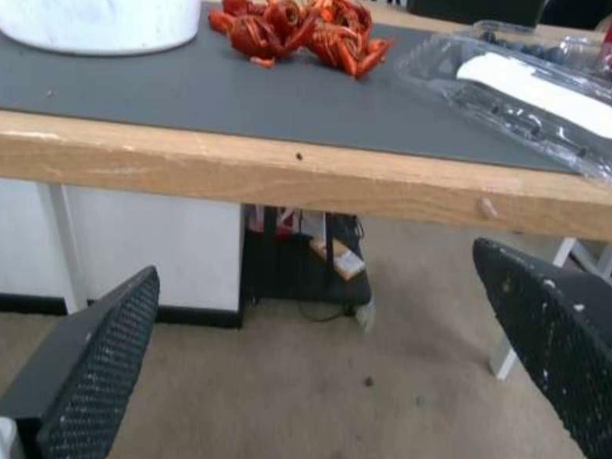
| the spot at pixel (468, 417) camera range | 108.6 cm |
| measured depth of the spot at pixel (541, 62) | 34.6 cm |
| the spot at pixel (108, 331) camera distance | 8.6 cm |
